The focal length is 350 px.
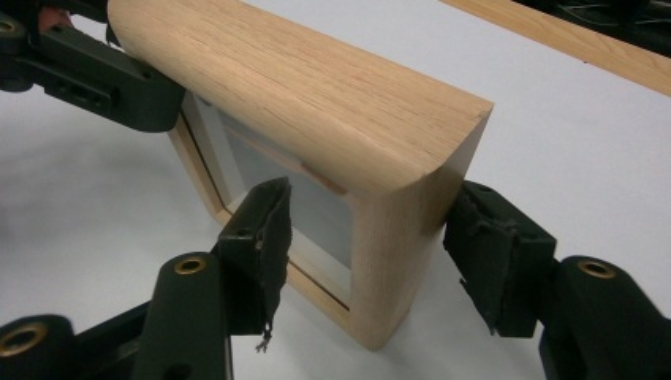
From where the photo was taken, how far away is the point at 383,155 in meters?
0.059

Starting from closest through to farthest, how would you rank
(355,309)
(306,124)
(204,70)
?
(306,124)
(204,70)
(355,309)

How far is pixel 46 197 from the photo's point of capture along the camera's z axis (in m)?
0.217

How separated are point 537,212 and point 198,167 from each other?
0.184 metres

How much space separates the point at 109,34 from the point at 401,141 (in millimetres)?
142

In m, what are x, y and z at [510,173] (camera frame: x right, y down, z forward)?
(0.109, -0.010, 0.213)

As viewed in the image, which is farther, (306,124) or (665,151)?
(665,151)

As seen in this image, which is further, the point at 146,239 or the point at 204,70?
the point at 146,239

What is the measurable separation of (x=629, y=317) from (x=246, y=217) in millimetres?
70

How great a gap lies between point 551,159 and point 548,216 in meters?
0.047

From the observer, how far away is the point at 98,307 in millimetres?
171

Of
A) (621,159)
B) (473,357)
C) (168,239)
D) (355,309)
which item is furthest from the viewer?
(621,159)

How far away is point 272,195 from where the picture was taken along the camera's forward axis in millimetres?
84

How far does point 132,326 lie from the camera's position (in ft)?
0.201

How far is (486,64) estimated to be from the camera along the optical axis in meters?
0.286

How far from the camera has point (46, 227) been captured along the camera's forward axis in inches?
7.99

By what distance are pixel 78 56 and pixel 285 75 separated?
0.071m

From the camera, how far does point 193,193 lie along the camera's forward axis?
214 mm

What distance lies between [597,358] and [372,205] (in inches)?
1.57

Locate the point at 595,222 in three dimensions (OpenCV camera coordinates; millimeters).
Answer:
(145, 18, 189)

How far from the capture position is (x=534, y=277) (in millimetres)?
68

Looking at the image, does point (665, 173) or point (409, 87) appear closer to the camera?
point (409, 87)

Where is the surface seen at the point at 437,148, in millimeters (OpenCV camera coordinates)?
(18, -7, 60)
